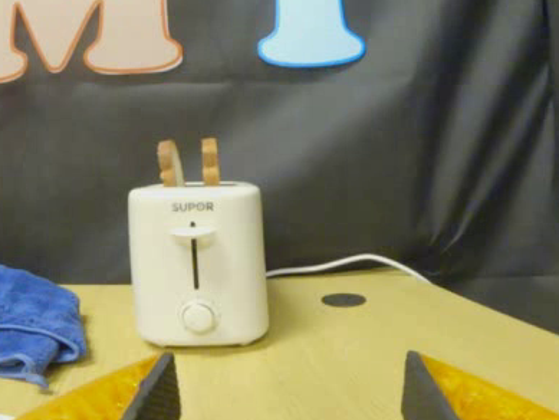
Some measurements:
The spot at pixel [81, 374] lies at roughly 0.373 metres from the camera.
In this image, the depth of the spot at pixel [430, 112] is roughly 0.778 metres.
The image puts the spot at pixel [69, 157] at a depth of 0.709 metres.
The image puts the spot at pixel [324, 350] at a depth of 0.455 metres.
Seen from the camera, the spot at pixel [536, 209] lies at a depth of 0.829 metres.
